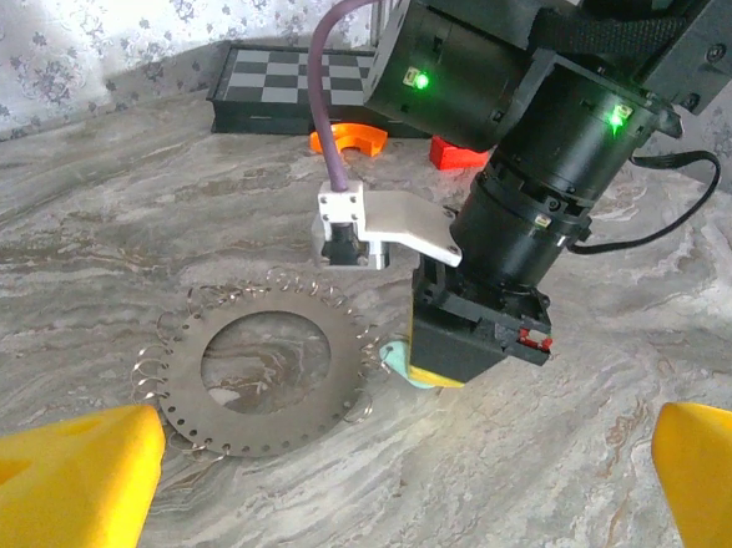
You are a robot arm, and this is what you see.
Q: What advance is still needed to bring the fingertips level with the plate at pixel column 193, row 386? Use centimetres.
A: Approx. 17.5 cm.
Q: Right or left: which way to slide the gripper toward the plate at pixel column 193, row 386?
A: Left.
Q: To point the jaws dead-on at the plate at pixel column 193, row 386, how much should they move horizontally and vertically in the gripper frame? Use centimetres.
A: 13.6 cm to the left; 14.3 cm down.
